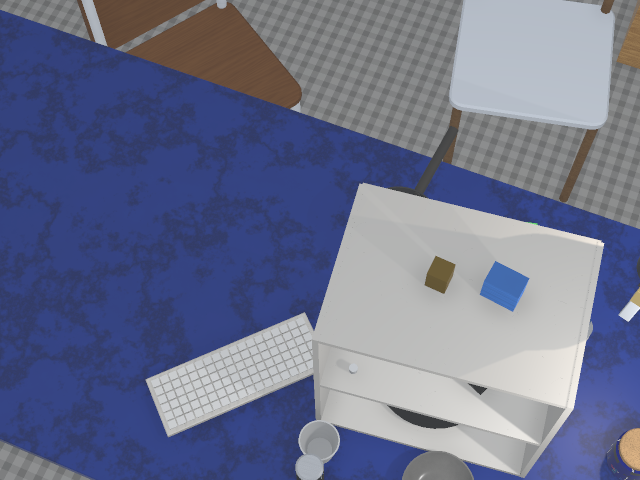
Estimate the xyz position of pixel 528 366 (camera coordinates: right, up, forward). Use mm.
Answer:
(333, -202, 1663)

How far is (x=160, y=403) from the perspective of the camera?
2.108 meters

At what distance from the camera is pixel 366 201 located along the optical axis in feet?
5.895

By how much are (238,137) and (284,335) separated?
0.507m

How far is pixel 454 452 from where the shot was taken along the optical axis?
206.4 centimetres

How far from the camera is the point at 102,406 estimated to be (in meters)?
2.124

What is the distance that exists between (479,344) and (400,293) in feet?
0.503

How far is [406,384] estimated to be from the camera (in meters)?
1.889

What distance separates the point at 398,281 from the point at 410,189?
53.3 centimetres

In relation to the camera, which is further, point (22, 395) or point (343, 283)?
point (22, 395)

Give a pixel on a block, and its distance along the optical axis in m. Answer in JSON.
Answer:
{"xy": [439, 274], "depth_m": 1.682}

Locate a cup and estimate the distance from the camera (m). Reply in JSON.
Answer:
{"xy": [319, 439], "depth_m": 2.085}

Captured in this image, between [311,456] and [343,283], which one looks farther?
[311,456]

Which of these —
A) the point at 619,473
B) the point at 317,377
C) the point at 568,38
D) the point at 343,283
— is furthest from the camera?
the point at 568,38

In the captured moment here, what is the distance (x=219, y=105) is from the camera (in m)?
2.441

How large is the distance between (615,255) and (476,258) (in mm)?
638

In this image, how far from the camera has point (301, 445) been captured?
2.016 metres

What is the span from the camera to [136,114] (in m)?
2.432

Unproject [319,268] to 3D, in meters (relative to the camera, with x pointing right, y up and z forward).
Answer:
(-0.001, -0.062, 2.254)
